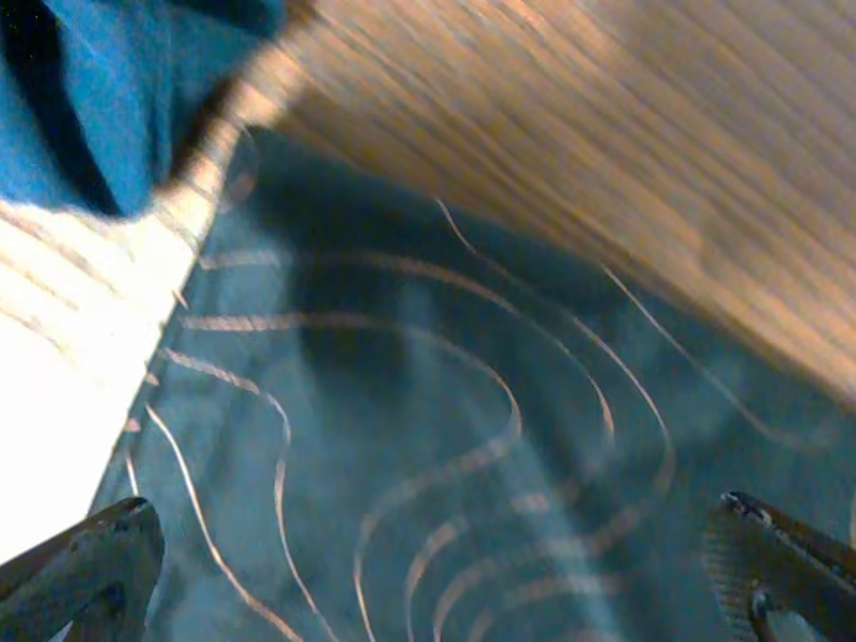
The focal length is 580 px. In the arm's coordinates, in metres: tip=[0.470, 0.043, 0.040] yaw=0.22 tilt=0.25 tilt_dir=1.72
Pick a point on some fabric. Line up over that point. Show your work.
Fabric: at (443, 436)
Spot straight below the gripper: (427, 420)
Error right in the image ≈ 0.004 m
Error up in the image ≈ -0.004 m
Image right, in the arm's axes = (cos(yaw), sin(yaw)) = (cos(0.22), sin(0.22)) = (0.976, 0.218)
Image up, in the arm's axes = (-sin(yaw), cos(yaw)) = (-0.218, 0.976)
Move = error right · image right + error up · image up = 0.004 · (0.976, 0.218) + (-0.004) · (-0.218, 0.976) = (0.005, -0.003) m
New position = tip + move = (0.470, 0.043) + (0.005, -0.003) = (0.475, 0.040) m
Distance to move = √(0.005² + (-0.003)²) = 0.006 m
Lined up before the move (within 0.02 m)? 0.006 < 0.02, so yes
